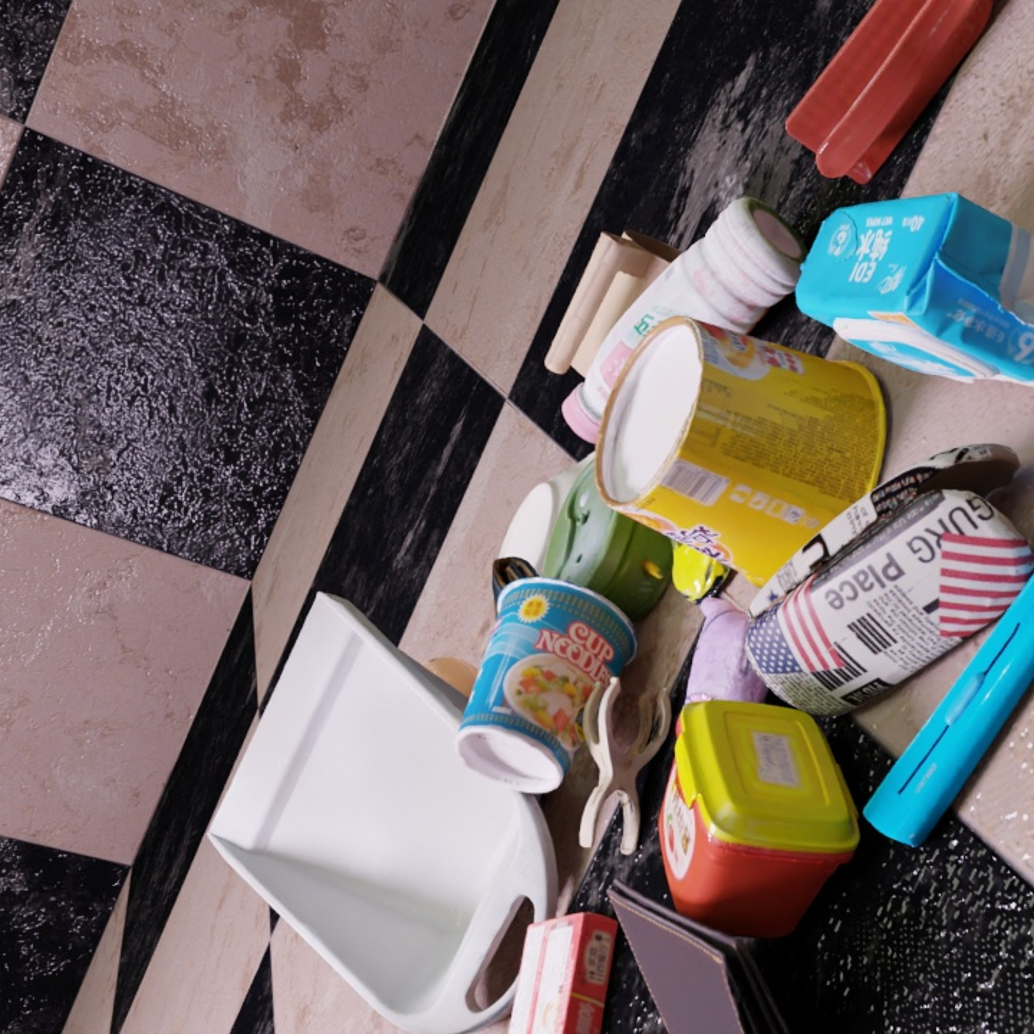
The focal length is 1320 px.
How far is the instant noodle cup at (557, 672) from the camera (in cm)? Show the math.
Edge pixels: (583, 587), (493, 780)
Real span ≈ 13.4 cm
Span in the image = √((583 − 493)² + (780 − 587)²) = 213 px
Distance = focal length × real span ÷ span in the image = 1320 × 13.4 ÷ 213 = 83.0 cm
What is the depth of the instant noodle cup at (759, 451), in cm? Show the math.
Edge pixels: (629, 360), (871, 490)
Real span ≈ 14.9 cm
Span in the image = √((871 − 629)² + (490 − 360)²) = 275 px
Distance = focal length × real span ÷ span in the image = 1320 × 14.9 ÷ 275 = 71.5 cm
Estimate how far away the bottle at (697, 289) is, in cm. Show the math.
Edge pixels: (572, 430), (784, 224)
Real span ≈ 19.7 cm
Span in the image = √((784 − 572)² + (430 − 224)²) = 296 px
Distance = focal length × real span ÷ span in the image = 1320 × 19.7 ÷ 296 = 87.9 cm
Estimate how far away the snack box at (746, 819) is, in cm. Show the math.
Edge pixels: (758, 703), (758, 938)
Real span ≈ 10.8 cm
Span in the image = 938 − 703 = 235 px
Distance = focal length × real span ÷ span in the image = 1320 × 10.8 ÷ 235 = 60.7 cm
